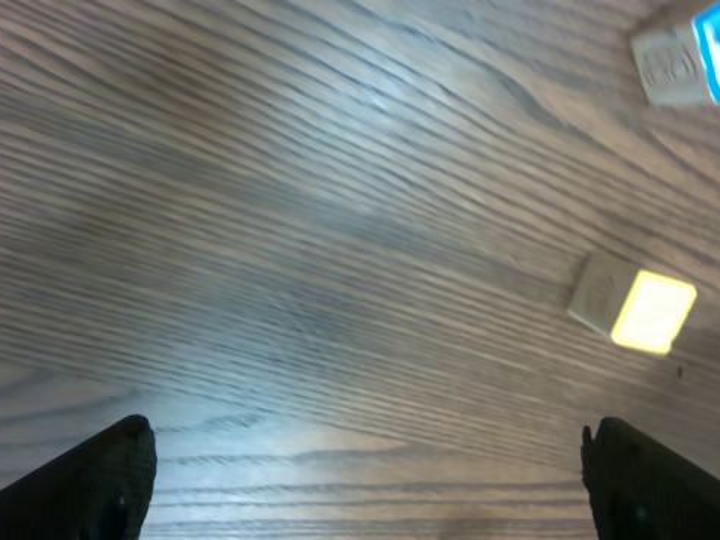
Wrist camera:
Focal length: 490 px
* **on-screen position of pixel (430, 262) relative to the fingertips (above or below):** above
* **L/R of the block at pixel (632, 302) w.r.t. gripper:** right
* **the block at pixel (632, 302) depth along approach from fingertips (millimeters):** 91
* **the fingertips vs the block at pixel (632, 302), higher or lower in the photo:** lower
